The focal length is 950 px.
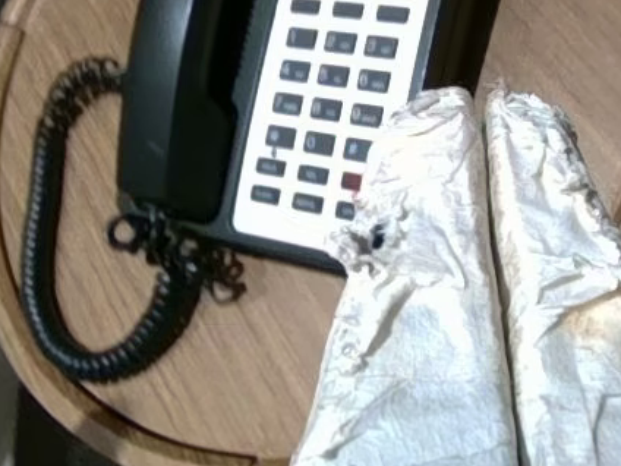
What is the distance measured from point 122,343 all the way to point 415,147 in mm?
378

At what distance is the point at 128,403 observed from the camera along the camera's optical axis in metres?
0.47

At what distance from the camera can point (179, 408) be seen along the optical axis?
0.46 metres

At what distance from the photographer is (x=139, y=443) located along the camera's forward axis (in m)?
0.46

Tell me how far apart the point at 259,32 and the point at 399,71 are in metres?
0.07

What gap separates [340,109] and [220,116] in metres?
0.06

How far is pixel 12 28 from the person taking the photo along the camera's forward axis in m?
0.56

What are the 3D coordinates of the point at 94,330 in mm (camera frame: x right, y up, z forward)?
(-108, -49, 493)

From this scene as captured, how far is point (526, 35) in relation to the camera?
1.396ft

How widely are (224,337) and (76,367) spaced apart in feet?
0.25

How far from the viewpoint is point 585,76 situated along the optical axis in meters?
0.41

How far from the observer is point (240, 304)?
0.46 m

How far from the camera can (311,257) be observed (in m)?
0.42

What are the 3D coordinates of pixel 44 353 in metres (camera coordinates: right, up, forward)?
(-0.132, -0.060, 0.491)

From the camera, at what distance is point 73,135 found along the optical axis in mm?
526

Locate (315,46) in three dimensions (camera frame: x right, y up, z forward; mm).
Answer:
(3, 83, 421)

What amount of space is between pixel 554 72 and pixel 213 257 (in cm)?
18.2
